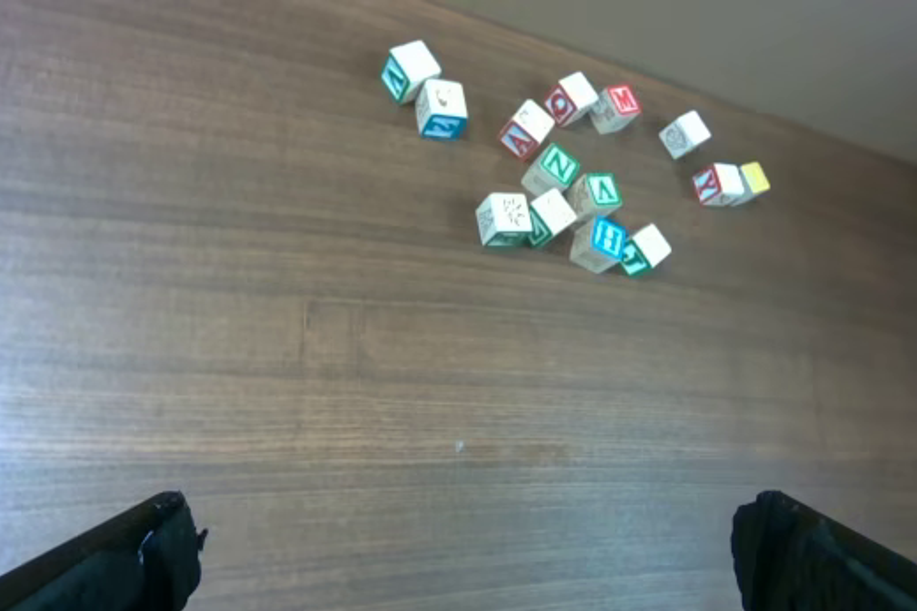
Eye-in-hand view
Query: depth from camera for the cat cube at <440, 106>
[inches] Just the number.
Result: 16.6
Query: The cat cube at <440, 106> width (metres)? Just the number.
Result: 0.038
